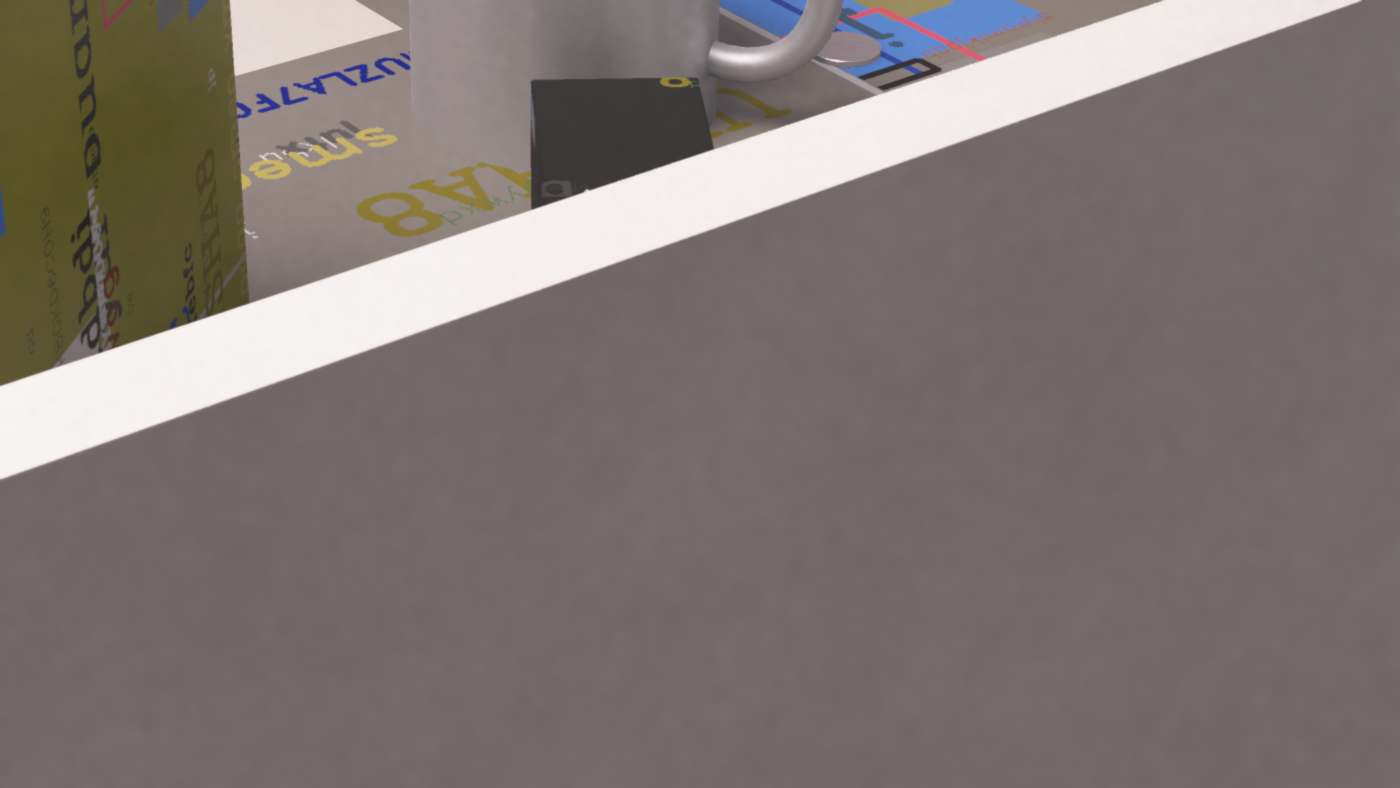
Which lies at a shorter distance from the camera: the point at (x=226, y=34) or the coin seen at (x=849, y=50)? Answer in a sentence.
The point at (x=226, y=34) is the nearer one.

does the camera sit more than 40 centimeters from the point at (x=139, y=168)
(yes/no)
Yes

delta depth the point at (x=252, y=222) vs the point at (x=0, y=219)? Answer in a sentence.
That's about 23.5 centimeters.

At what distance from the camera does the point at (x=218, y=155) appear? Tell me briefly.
Somewhere near 62.3 centimeters.

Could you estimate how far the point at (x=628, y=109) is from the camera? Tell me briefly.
72.2 centimeters, roughly.

